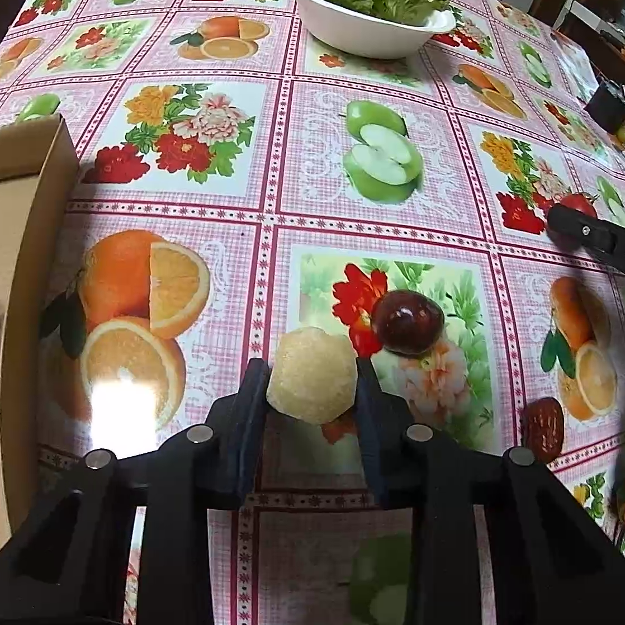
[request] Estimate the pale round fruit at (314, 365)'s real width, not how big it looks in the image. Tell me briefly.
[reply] Around 2.7 cm, I'd say.
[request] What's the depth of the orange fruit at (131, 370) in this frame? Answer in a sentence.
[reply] It's roughly 12.0 cm from the lens.
